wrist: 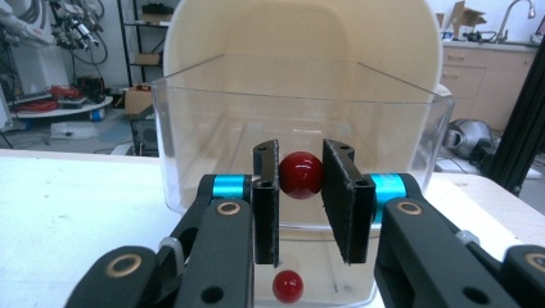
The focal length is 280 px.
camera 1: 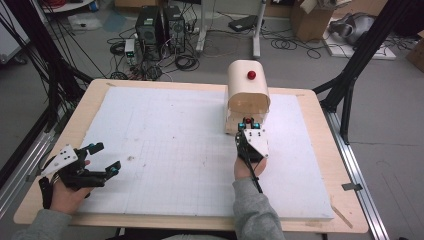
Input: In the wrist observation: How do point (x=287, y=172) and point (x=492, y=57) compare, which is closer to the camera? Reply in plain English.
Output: When point (x=287, y=172) and point (x=492, y=57) are compared by distance to the camera, the closer is point (x=287, y=172).
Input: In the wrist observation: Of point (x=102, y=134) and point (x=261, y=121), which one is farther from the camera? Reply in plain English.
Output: Comparing how far point (x=261, y=121) and point (x=102, y=134) are from the camera, the farther is point (x=102, y=134).
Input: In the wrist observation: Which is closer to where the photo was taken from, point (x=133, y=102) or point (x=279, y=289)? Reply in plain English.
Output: In the comparison between point (x=133, y=102) and point (x=279, y=289), the closer to the camera is point (x=279, y=289).
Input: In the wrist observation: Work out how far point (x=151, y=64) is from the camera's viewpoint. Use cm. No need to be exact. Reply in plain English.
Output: The estimated depth of point (x=151, y=64) from the camera is 255 cm.
